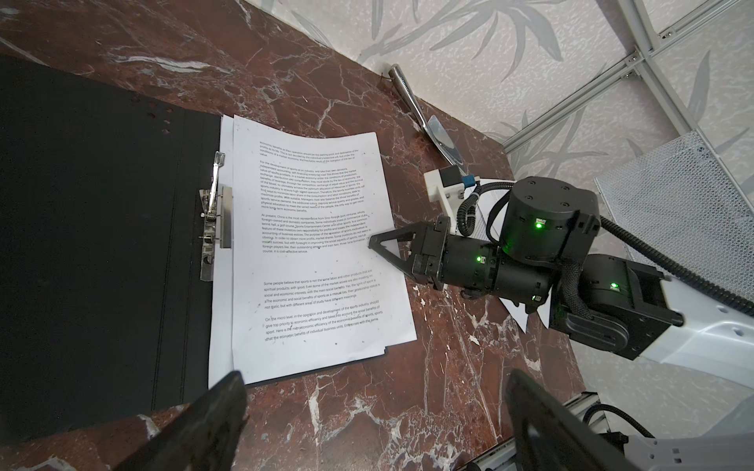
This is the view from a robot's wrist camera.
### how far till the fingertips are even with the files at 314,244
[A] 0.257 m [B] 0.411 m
[A] 0.257 m

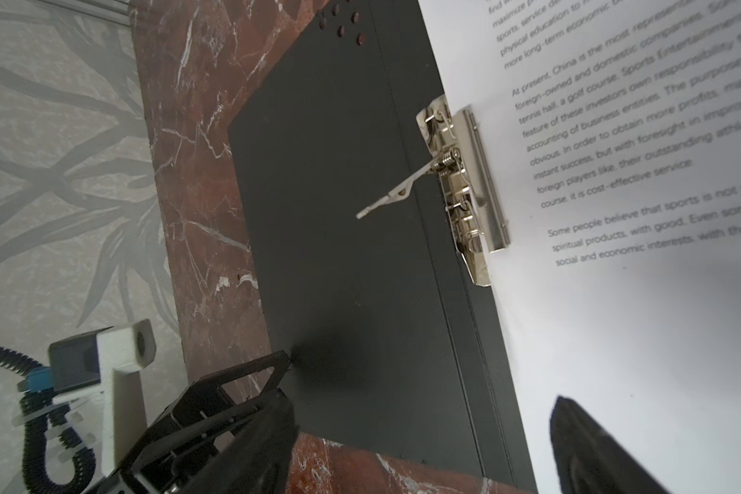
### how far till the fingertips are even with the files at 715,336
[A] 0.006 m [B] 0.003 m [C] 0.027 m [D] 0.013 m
[C] 0.027 m

